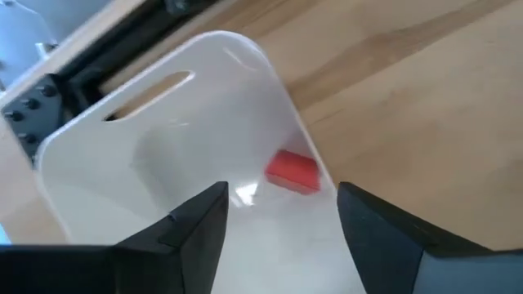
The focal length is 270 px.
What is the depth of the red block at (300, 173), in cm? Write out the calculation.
True size ≈ 3.4 cm
Edges: (269, 163), (318, 180)
Size in the image = √((318 - 269)² + (180 - 163)²) = 52 px
Distance from the camera = focal length · true size / size in the image = 270 · 3.4 / 52 = 17.7 cm
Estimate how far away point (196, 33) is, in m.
0.190
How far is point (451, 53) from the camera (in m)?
0.158
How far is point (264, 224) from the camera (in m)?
0.207
